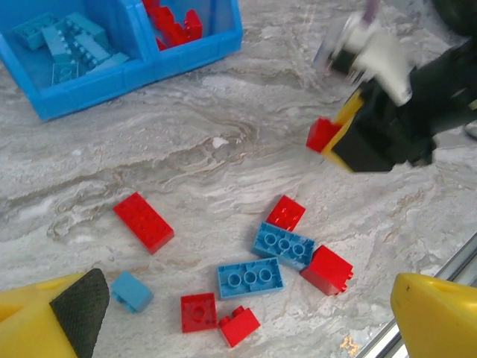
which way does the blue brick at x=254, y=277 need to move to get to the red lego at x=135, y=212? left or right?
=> left
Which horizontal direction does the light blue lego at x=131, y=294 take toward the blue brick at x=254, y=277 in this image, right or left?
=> right
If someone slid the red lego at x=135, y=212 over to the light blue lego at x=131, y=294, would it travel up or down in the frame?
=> down
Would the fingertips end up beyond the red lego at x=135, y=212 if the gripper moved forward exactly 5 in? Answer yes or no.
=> no
